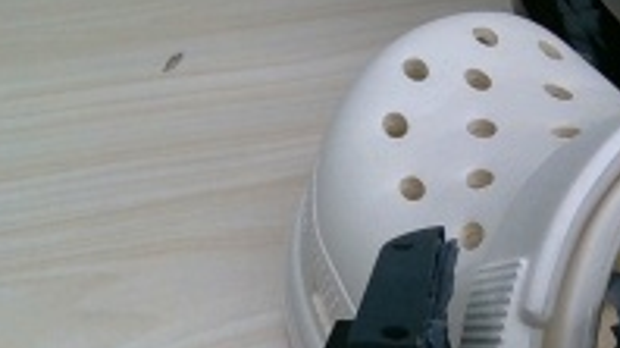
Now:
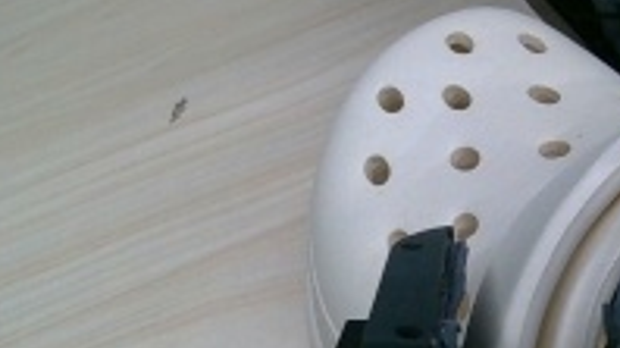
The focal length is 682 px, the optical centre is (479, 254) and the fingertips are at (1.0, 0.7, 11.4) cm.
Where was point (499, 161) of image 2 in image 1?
[514, 136]
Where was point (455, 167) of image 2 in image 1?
[472, 134]
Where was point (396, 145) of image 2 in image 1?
[416, 107]
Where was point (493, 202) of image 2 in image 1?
[508, 164]
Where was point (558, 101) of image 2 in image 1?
[570, 99]
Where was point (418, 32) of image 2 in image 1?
[445, 21]
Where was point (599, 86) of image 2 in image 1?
[605, 95]
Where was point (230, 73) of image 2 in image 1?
[231, 40]
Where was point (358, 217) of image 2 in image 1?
[372, 161]
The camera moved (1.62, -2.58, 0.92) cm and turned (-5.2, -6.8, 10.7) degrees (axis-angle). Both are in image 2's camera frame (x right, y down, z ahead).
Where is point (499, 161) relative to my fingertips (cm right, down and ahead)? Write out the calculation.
Same point in image 1: (514, 136)
Lens distortion: small
With the camera's turn undone = (514, 136) rotated by (5.2, 6.8, -10.7) degrees = (568, 57)
Shift in y = 57 - 161 = -104 px
Pixels from centre = 57 - 254 = -197 px
Depth = (focal length * move down - pixels from centre * move ahead) / shift = (682 * (-2.58) - (-197) * 0.92) / (-104) = (-1759.56 - (-181.24)) / (-104) = -1578.32 / (-104) = 15.2 cm
Right of the camera = (x - centre x) * depth / focal length = (499 - 479) * 15.2 / 682 = 0.4 cm
Down from the camera = (y - centre y) * depth / focal length = (161 - 254) * 15.2 / 682 = -2.1 cm
Offset = (right, down, depth) - fingertips = (0.4, -2.1, 15.2) - (1.0, 0.7, 11.4) = (-0.6, -2.8, 3.8) cm
Between the fingers? no
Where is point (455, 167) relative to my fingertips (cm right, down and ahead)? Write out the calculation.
Same point in image 1: (472, 134)
Lens distortion: small
With the camera's turn undone = (472, 134) rotated by (5.2, 6.8, -10.7) degrees = (525, 65)
Shift in y = 65 - 167 = -102 px
Pixels from centre = 65 - 254 = -189 px
Depth = (focal length * move down - pixels from centre * move ahead) / shift = (682 * (-2.58) - (-189) * 0.92) / (-102) = (-1759.56 - (-173.88)) / (-102) = -1585.68 / (-102) = 15.5 cm
Right of the camera = (x - centre x) * depth / focal length = (455 - 479) * 15.5 / 682 = -0.5 cm
Down from the camera = (y - centre y) * depth / focal length = (167 - 254) * 15.5 / 682 = -2.0 cm
Offset = (right, down, depth) - fingertips = (-0.5, -2.0, 15.5) - (1.0, 0.7, 11.4) = (-1.5, -2.7, 4.1) cm
Between the fingers? no
